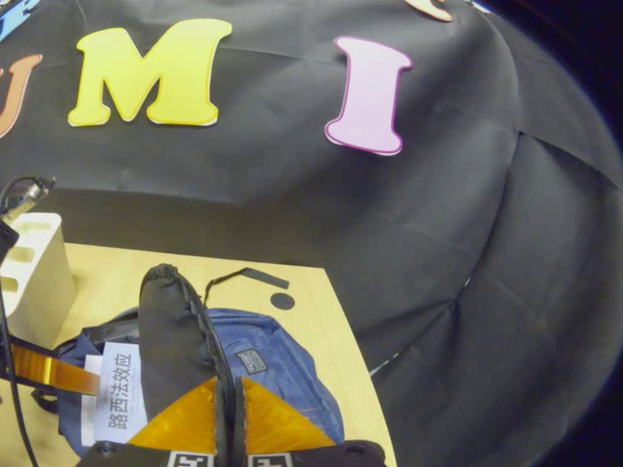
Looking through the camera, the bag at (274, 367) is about 37cm away.
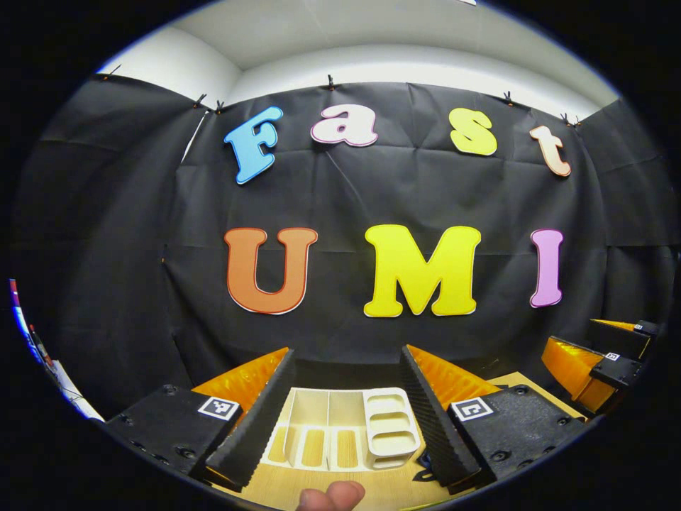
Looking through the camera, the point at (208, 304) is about 61cm away.
